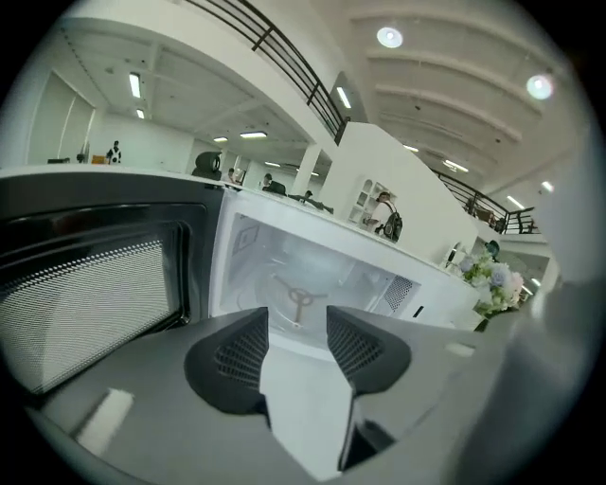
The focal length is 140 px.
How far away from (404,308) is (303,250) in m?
0.32

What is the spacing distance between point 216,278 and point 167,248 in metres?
0.09

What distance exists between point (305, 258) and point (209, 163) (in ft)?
3.09

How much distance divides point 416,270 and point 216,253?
0.28 metres

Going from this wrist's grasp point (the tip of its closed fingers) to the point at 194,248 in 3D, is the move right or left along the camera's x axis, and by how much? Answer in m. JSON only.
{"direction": "left", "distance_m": 0.127}

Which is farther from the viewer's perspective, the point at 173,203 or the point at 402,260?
the point at 402,260

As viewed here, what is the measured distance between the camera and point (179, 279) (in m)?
0.15

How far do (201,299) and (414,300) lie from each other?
1.044 ft

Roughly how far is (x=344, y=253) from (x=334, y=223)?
0.127 ft

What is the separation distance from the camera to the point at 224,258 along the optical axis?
0.618 feet

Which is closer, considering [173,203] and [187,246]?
[173,203]

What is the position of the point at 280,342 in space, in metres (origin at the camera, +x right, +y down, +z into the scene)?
(-0.033, 0.181, 0.224)

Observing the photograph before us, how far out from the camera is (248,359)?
0.285 ft

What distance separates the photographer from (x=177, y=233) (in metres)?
0.12

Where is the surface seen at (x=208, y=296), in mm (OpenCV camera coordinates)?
(-144, 88, 198)

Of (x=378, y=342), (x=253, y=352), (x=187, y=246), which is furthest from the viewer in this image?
(x=187, y=246)

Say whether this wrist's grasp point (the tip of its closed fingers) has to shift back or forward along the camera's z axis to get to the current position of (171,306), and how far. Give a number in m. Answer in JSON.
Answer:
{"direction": "forward", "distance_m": 0.038}

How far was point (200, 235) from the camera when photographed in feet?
0.47

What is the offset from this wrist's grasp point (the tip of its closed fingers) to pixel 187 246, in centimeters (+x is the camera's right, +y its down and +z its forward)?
(-13.0, -4.8, 2.3)

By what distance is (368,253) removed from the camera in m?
0.16

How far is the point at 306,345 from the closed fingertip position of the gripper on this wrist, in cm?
17.1

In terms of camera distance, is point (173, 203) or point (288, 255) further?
point (288, 255)

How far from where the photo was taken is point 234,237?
189 millimetres

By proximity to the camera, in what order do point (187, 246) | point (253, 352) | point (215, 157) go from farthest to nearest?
point (215, 157) > point (187, 246) > point (253, 352)

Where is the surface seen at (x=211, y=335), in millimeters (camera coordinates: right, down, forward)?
(-51, 55, 67)

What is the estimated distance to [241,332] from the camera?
0.08m

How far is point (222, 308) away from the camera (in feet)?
0.73
